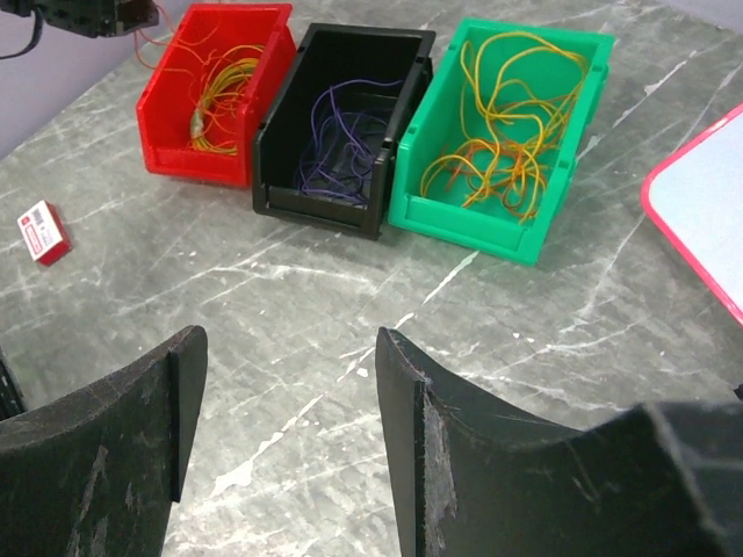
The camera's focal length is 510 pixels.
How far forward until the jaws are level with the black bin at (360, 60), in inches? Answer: about 15.0 inches
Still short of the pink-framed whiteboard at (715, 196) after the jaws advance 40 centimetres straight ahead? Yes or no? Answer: no
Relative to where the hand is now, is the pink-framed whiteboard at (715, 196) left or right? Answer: right
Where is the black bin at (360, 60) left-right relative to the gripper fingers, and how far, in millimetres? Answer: 52 millimetres to the right
